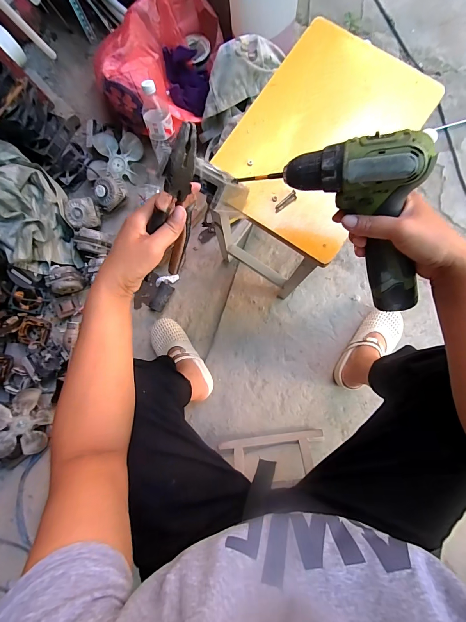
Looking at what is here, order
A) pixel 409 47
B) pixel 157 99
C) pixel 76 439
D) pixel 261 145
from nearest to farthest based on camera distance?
pixel 76 439
pixel 261 145
pixel 157 99
pixel 409 47

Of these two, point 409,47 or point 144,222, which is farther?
point 409,47

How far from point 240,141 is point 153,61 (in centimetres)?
53.5

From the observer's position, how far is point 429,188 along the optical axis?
0.854 metres

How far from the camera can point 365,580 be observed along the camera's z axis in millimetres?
229

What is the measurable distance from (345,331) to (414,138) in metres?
0.628

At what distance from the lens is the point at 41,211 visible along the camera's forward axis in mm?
838

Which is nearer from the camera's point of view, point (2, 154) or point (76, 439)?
point (76, 439)

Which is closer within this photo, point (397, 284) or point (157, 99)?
point (397, 284)

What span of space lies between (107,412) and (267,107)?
485 mm

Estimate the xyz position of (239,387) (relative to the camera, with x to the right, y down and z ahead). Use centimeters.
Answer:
(2.0, 22.1, 86.5)

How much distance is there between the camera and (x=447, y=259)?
30.0cm

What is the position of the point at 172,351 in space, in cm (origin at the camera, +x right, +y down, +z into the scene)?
(-16.5, 10.9, 82.1)

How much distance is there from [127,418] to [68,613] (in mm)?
188

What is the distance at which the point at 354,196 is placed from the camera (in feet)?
1.045

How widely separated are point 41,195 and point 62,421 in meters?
0.747

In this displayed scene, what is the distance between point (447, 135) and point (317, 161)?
806mm

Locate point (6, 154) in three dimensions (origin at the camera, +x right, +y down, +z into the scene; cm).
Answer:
(-58.7, -40.6, 77.8)

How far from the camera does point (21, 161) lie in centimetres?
79.8

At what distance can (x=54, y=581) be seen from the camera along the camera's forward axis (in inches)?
7.70

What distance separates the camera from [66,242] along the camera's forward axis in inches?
35.46

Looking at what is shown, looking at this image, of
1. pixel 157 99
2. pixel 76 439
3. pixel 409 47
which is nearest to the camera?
pixel 76 439

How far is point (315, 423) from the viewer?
0.841m
